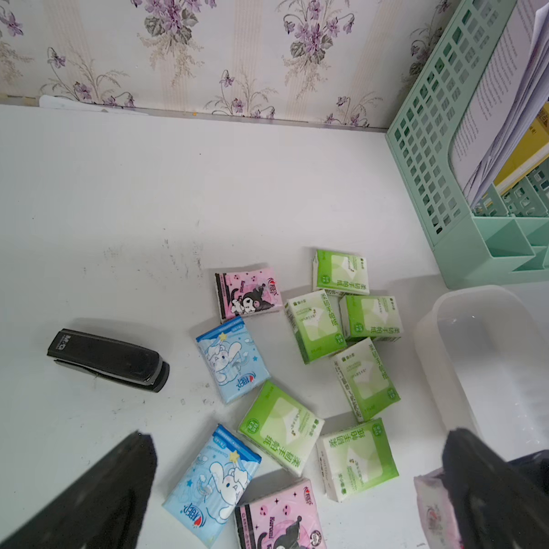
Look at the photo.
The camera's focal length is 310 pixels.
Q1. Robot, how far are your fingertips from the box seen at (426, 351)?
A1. 0.334 metres.

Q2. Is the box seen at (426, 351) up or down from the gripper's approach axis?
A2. Down.

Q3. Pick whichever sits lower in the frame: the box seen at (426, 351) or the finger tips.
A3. The finger tips.

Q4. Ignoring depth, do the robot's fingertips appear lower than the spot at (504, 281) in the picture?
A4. Yes.

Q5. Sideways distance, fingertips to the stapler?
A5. 0.179 metres to the left.

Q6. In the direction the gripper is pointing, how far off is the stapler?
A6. 0.158 metres.

